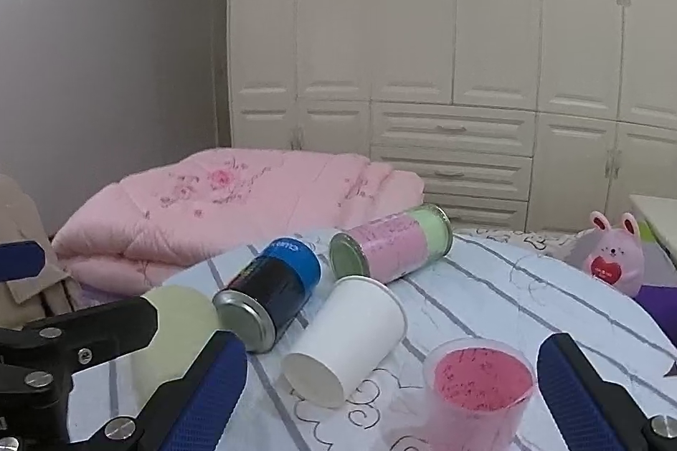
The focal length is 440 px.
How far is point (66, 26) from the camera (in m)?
1.947
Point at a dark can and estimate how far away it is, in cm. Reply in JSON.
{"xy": [256, 306], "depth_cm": 33.8}
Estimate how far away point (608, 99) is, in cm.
179.8
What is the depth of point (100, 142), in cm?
240.4
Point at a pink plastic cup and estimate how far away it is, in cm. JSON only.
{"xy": [479, 383], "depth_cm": 25.8}
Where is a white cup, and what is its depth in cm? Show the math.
Pixel: (360, 322)
Endpoints: (299, 394), (388, 288)
Size in the image = √((388 - 299)² + (394 - 288)²) = 138 px
Actual size ≈ 10.4 cm
Depth = focal length × actual size / size in the image = 440 × 10.4 / 138 = 33.2 cm
